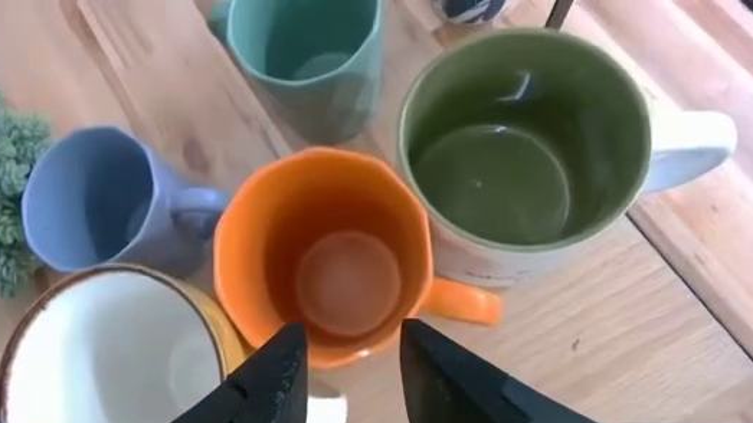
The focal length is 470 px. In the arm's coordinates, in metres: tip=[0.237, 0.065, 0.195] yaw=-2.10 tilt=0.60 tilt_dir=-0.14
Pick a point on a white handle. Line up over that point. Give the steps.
White handle: at (696, 137)
Where the gripper would land: (388, 343)
Offset right in the image ~ 0.117 m
Offset up in the image ~ 0.077 m
Image right, in the arm's axes = (cos(yaw), sin(yaw)) = (cos(-2.10), sin(-2.10)) = (-0.505, -0.863)
Image up, in the arm's axes = (-sin(yaw), cos(yaw)) = (0.863, -0.505)
Move = offset right * image right + offset up * image up = 0.117 * (-0.505, -0.863) + 0.077 * (0.863, -0.505) = (0.007, -0.140) m
New position = tip + move = (0.237, 0.065) + (0.007, -0.140) = (0.244, -0.075) m
Distance to move = sqrt(0.007**2 + (-0.140)**2) = 0.140 m
Already lined up (within 0.02 m)? 0.140 >= 0.02, so no
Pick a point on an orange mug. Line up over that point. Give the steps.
Orange mug: at (321, 236)
Where the gripper would land: (388, 343)
Offset right in the image ~ -0.044 m
Offset up in the image ~ 0.061 m
Image right, in the arm's axes = (cos(yaw), sin(yaw)) = (cos(-2.10), sin(-2.10)) = (-0.505, -0.863)
Image up, in the arm's axes = (-sin(yaw), cos(yaw)) = (0.863, -0.505)
Move = offset right * image right + offset up * image up = -0.044 * (-0.505, -0.863) + 0.061 * (0.863, -0.505) = (0.075, 0.007) m
New position = tip + move = (0.237, 0.065) + (0.075, 0.007) = (0.312, 0.072) m
Distance to move = sqrt(0.075**2 + 0.007**2) = 0.075 m
Already lined up (within 0.02 m)? 0.075 >= 0.02, so no
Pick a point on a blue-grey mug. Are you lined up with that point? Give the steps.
Blue-grey mug: at (113, 210)
Where the gripper would land: (388, 343)
Offset right in the image ~ -0.204 m
Offset up in the image ~ 0.095 m
Image right, in the arm's axes = (cos(yaw), sin(yaw)) = (cos(-2.10), sin(-2.10)) = (-0.505, -0.863)
Image up, in the arm's axes = (-sin(yaw), cos(yaw)) = (0.863, -0.505)
Move = offset right * image right + offset up * image up = -0.204 * (-0.505, -0.863) + 0.095 * (0.863, -0.505) = (0.185, 0.128) m
New position = tip + move = (0.237, 0.065) + (0.185, 0.128) = (0.422, 0.193) m
Distance to move = sqrt(0.185**2 + 0.128**2) = 0.225 m
Lined up (within 0.02 m)? 0.225 >= 0.02, so no
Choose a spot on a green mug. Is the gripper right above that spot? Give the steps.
Green mug: at (305, 43)
Where the gripper would land: (388, 343)
Offset right in the image ~ -0.063 m
Offset up in the image ~ 0.210 m
Image right, in the arm's axes = (cos(yaw), sin(yaw)) = (cos(-2.10), sin(-2.10)) = (-0.505, -0.863)
Image up, in the arm's axes = (-sin(yaw), cos(yaw)) = (0.863, -0.505)
Move = offset right * image right + offset up * image up = -0.063 * (-0.505, -0.863) + 0.210 * (0.863, -0.505) = (0.213, -0.052) m
New position = tip + move = (0.237, 0.065) + (0.213, -0.052) = (0.450, 0.013) m
Distance to move = sqrt(0.213**2 + (-0.052)**2) = 0.219 m
Lined up (within 0.02 m)? 0.219 >= 0.02, so no
